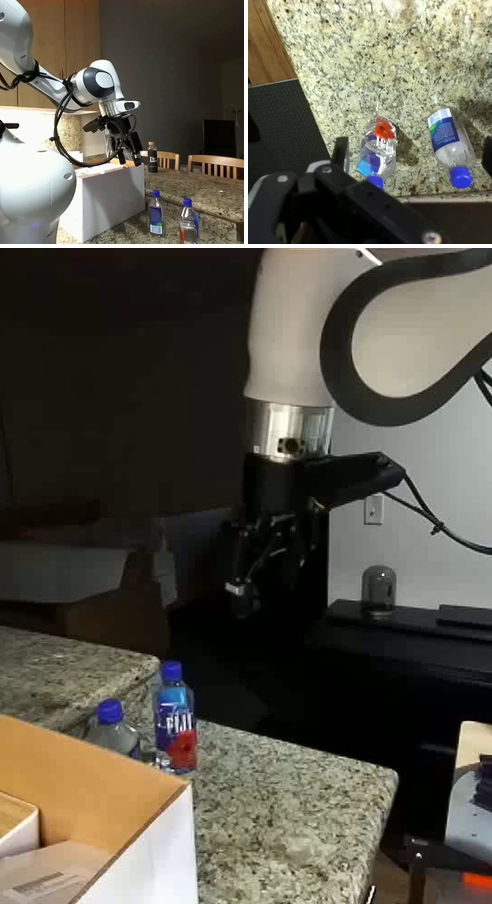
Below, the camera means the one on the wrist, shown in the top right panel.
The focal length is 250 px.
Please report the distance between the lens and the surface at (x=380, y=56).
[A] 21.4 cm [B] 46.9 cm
[B] 46.9 cm

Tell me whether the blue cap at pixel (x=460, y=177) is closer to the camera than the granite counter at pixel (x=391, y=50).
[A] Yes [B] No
[A] Yes

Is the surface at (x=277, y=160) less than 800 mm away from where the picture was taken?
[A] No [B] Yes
[A] No

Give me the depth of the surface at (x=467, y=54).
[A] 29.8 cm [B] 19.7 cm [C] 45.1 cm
[C] 45.1 cm

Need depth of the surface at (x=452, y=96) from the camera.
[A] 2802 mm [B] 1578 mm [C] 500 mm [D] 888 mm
[C] 500 mm

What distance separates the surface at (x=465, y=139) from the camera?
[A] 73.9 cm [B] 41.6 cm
[B] 41.6 cm

